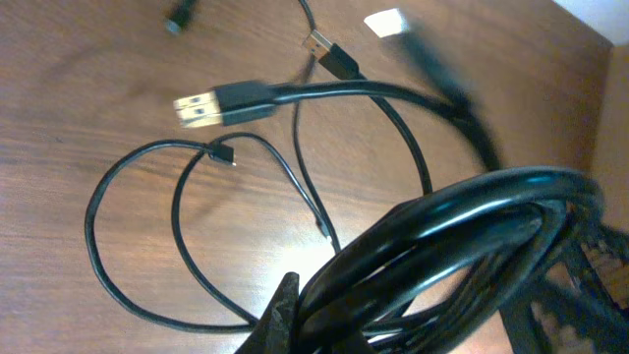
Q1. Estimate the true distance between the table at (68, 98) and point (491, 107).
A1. 573 mm

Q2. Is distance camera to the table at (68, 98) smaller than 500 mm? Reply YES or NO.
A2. YES

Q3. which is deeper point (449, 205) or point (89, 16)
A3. point (89, 16)

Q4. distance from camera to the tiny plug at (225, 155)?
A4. 344 mm

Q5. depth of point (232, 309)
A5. 361 mm

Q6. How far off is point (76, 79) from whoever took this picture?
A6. 282 mm

